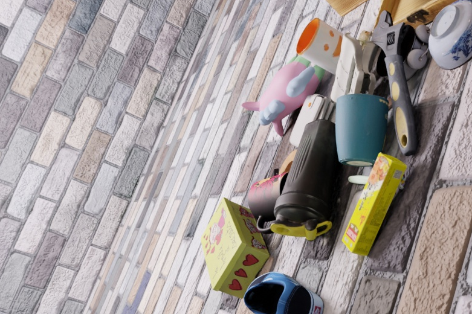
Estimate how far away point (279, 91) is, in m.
1.172
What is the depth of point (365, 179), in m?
0.856
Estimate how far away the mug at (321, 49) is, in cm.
113.4
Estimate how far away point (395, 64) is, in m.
0.855
